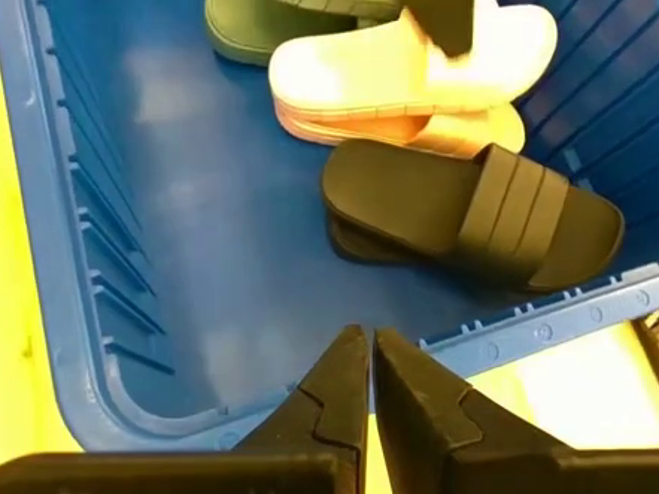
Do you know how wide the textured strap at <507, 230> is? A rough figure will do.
About 7 centimetres.
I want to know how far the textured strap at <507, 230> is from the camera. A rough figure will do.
About 35 centimetres.
